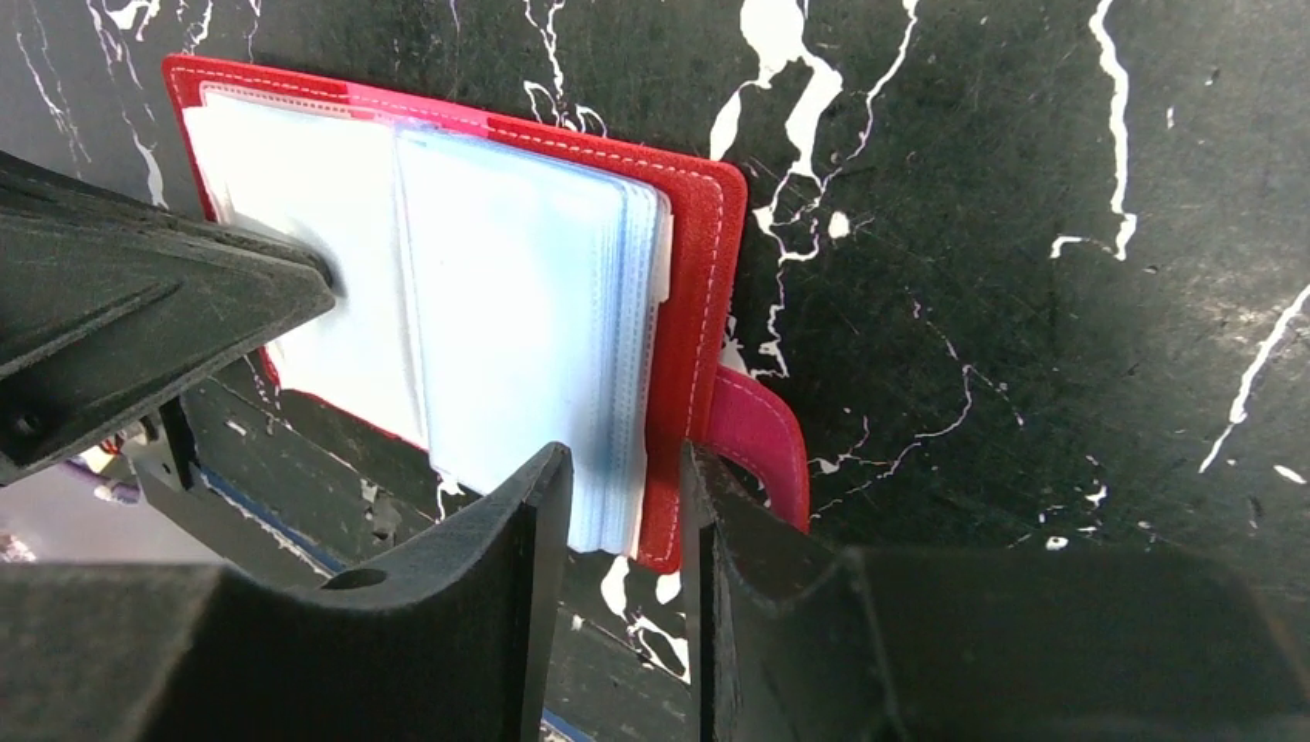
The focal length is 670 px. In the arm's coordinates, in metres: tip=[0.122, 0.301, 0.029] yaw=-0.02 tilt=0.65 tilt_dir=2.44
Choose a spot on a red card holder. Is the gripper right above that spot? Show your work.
Red card holder: at (702, 393)
Spot straight below the gripper: (630, 448)
Error right in the image: about 0.015 m
Error up in the image: about 0.015 m
Image right, in the arm's axes = (cos(yaw), sin(yaw)) = (cos(-0.02), sin(-0.02)) = (1.000, -0.020)
Image up, in the arm's axes = (-sin(yaw), cos(yaw)) = (0.020, 1.000)
Move = error right * image right + error up * image up = 0.015 * (1.000, -0.020) + 0.015 * (0.020, 1.000) = (0.015, 0.015) m
New position = tip + move = (0.122, 0.301) + (0.015, 0.015) = (0.137, 0.316) m
Distance to move = sqrt(0.015^2 + 0.015^2) = 0.021 m
Lined up (within 0.02 m)? 0.021 >= 0.02, so no
